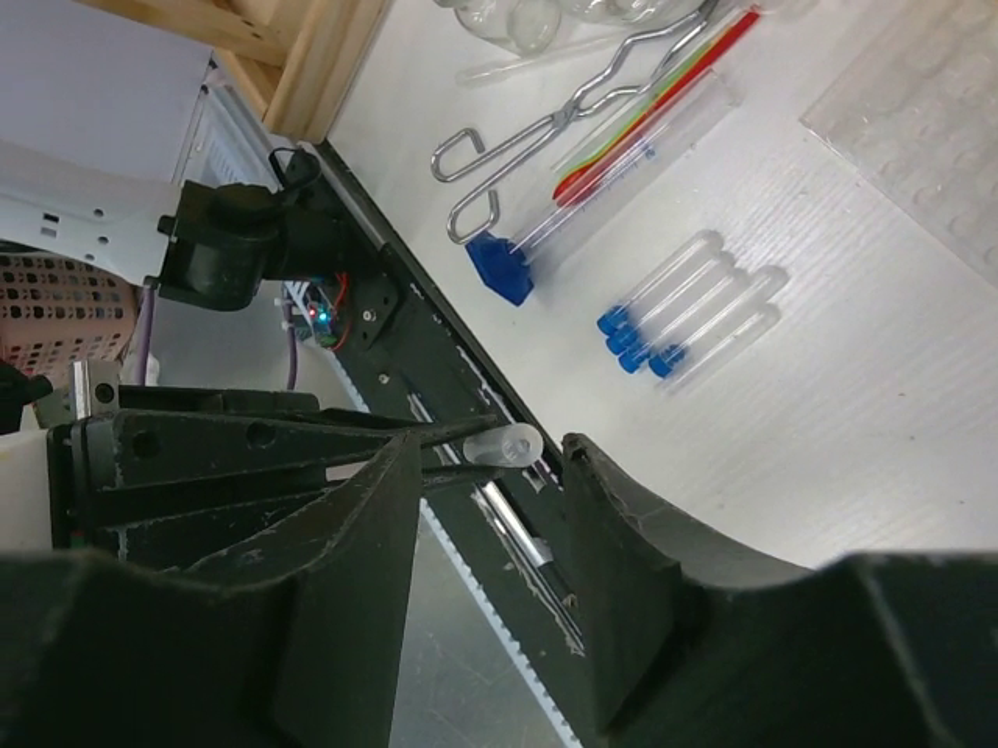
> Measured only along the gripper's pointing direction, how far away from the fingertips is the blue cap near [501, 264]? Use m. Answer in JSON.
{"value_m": 0.211}
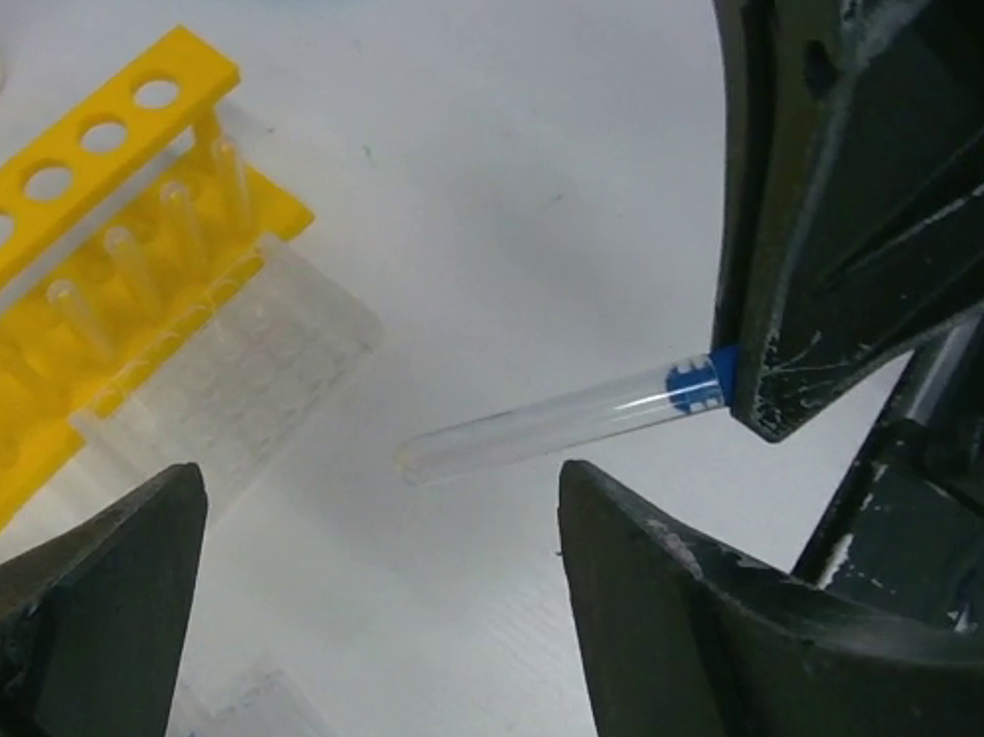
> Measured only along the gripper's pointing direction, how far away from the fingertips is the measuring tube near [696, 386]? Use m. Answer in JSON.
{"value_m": 0.025}
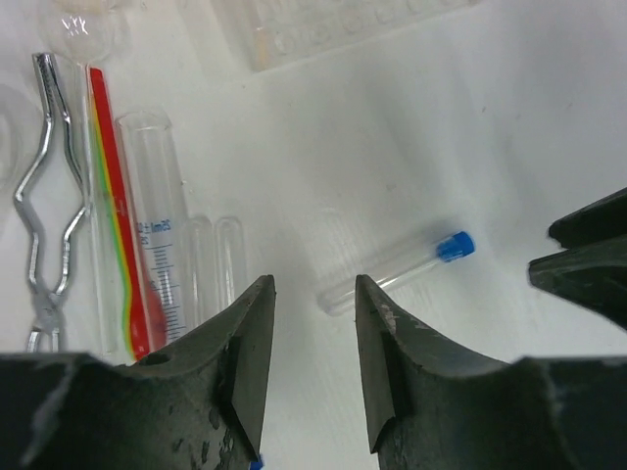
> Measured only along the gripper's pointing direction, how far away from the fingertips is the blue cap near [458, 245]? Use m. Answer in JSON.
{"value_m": 0.042}
